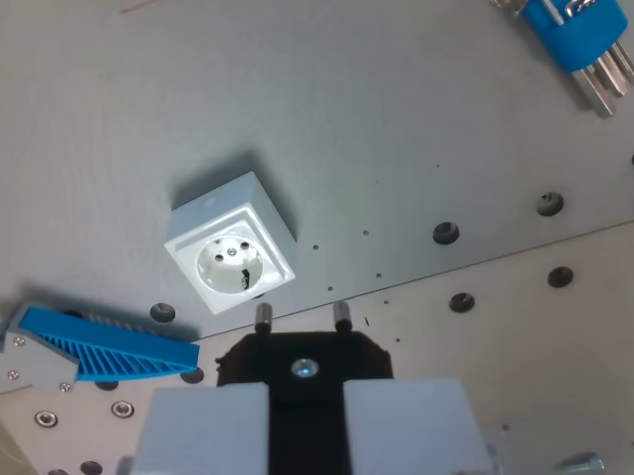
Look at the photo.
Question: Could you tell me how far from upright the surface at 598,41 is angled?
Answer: 88°

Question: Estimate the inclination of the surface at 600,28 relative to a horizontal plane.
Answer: 5°

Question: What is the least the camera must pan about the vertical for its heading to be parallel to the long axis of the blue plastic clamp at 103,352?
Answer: 67°

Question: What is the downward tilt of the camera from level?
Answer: 60°

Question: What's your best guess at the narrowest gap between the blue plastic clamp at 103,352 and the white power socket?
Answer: 6 cm

